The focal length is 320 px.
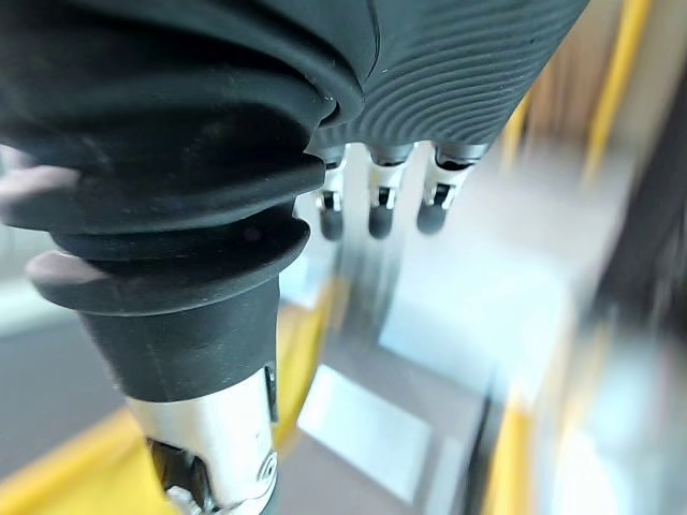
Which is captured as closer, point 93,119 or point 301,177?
point 93,119

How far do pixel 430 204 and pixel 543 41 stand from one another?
0.100 m

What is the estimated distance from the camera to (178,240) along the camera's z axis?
6.2cm

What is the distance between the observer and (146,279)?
0.205ft

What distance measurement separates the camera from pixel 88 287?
0.060 m

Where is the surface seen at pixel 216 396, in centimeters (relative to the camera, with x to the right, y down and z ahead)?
(-3.1, 3.3, 8.6)

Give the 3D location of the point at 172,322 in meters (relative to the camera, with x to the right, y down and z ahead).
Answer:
(-0.037, 0.012, 0.075)

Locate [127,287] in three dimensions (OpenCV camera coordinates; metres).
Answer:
(-0.039, 0.003, 0.062)

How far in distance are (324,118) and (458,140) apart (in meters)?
0.064

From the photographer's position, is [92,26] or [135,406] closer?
[92,26]

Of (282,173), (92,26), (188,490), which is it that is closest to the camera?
(92,26)

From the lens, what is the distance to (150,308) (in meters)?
0.063

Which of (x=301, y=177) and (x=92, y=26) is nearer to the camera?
(x=92, y=26)

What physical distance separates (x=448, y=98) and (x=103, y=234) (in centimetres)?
9.4

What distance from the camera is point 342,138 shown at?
11.9 centimetres

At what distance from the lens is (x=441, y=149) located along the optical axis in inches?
5.18

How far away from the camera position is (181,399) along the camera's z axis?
0.271 feet

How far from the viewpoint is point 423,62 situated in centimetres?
7.9

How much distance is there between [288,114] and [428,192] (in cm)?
12.2

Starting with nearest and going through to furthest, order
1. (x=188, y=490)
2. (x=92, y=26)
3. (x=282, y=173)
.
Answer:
(x=92, y=26), (x=282, y=173), (x=188, y=490)

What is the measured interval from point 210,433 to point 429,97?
11.2 centimetres

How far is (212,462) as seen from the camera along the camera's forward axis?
0.090 meters

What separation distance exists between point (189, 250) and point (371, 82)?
0.202ft
